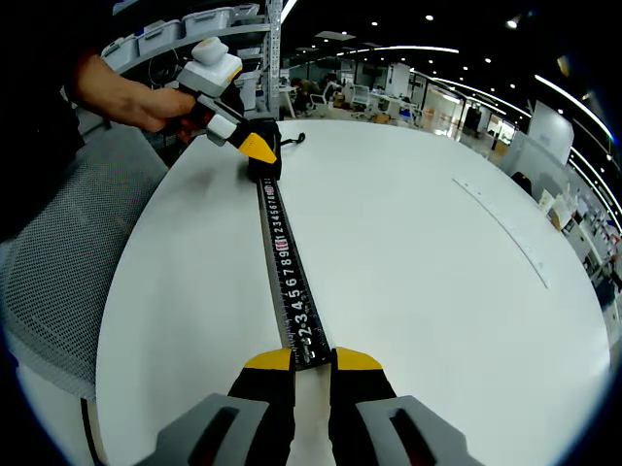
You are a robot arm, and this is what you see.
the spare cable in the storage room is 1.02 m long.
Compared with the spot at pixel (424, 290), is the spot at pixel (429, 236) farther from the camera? Yep.
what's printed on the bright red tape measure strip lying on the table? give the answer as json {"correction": "the tape measure strip is black, not bright red", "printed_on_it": "numbers and measuring marks, mostly white"}
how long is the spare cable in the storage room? the spare cable is 1.02 m long.
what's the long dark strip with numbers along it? a tape measure
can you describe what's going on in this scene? a gripper with yellow-tipped fingers is at the near end of a measuring strip on a white table, while a person's arm holds another device with a yellow tip at the far end. behind them is a big office-like room with desks, chairs and ceiling lights, plus a shelf of plastic bins on the left.
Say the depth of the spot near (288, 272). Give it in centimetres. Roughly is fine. Roughly 16 cm.
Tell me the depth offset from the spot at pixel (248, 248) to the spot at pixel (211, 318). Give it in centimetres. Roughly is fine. Roughly -5 cm.
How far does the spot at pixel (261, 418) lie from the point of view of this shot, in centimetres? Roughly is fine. Roughly 4 cm.
